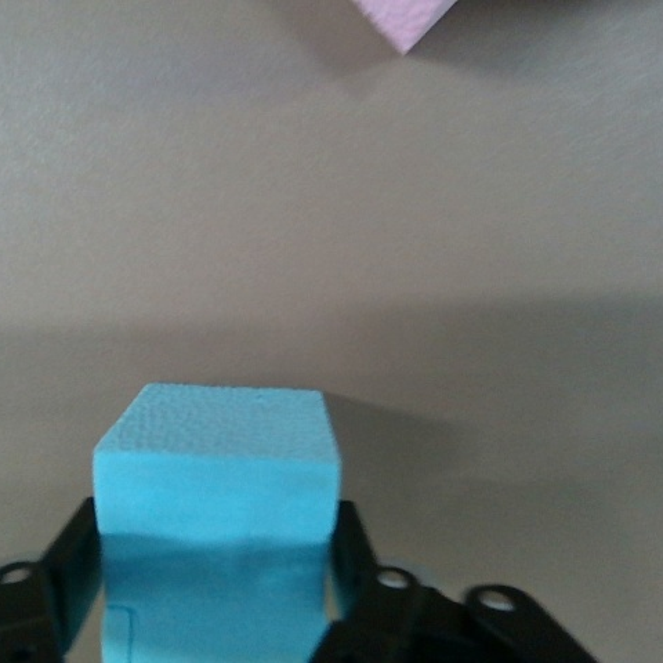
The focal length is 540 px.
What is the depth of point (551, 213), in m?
0.162
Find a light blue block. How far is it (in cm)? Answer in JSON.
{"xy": [218, 477], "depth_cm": 12.3}
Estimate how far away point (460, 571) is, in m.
0.187
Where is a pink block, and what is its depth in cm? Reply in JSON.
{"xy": [404, 21], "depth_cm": 14.0}
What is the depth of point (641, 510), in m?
0.179
